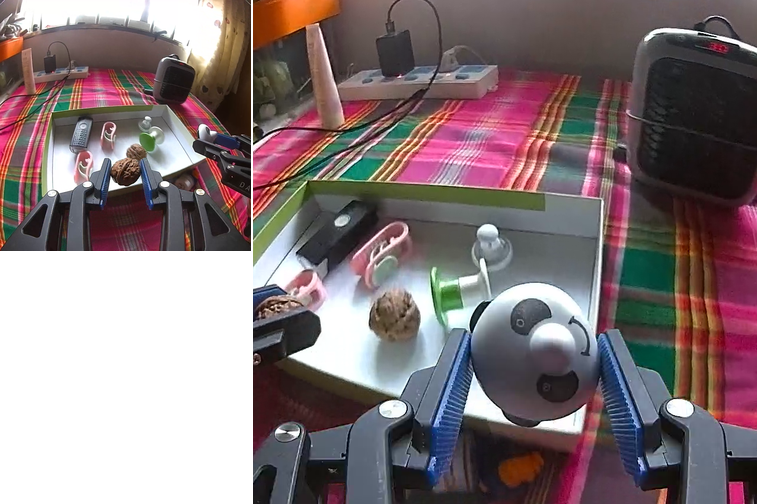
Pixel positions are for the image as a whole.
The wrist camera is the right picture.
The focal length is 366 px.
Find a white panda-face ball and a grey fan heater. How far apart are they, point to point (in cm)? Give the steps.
White panda-face ball: pixel (535, 354), depth ~ 10.4 cm
Grey fan heater: pixel (706, 117), depth ~ 22.4 cm
Offset across the image ~ 17.3 cm
Depth offset = 22.4 - 10.4 = 12.0 cm
Distance = sqrt(offset across the image**2 + depth offset**2) = sqrt(17.3**2 + 12.0**2) = 21.1 cm
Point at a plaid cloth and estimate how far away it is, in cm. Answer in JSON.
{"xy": [742, 300], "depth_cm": 20.8}
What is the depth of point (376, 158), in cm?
33.9
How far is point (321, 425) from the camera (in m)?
0.157
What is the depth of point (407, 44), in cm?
45.6
